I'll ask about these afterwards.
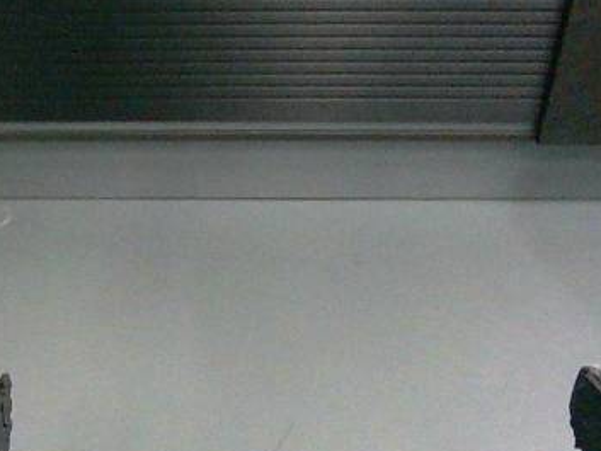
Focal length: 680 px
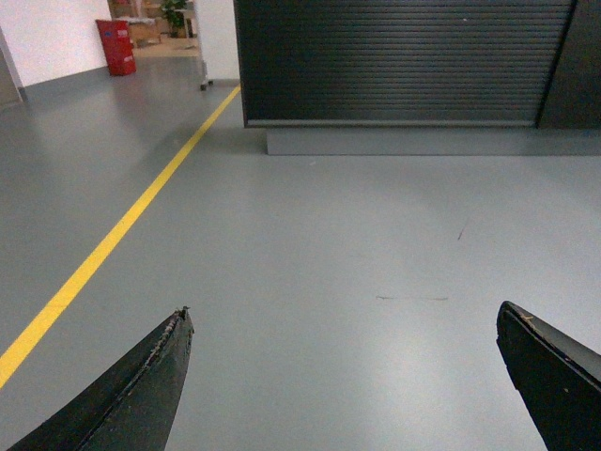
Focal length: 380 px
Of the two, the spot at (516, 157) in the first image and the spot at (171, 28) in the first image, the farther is the spot at (516, 157) in the first image.
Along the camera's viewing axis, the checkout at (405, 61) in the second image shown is 156cm out.
